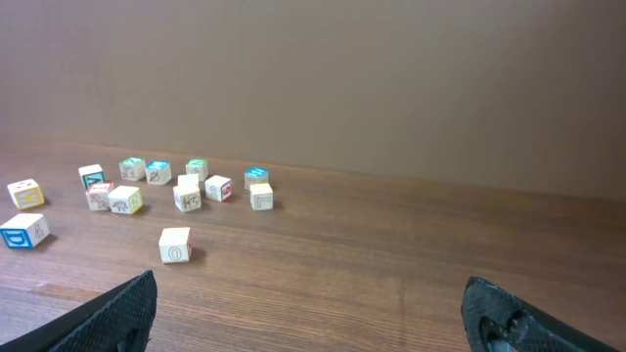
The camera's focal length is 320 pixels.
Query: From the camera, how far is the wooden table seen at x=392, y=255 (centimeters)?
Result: 40.4 cm
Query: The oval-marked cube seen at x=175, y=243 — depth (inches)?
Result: 14.1 in
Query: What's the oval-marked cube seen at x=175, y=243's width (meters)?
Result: 0.034 m
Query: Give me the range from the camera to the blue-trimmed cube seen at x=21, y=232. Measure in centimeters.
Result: 37.0 cm
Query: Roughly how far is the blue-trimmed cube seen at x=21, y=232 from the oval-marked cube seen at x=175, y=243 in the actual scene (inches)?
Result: 7.4 in
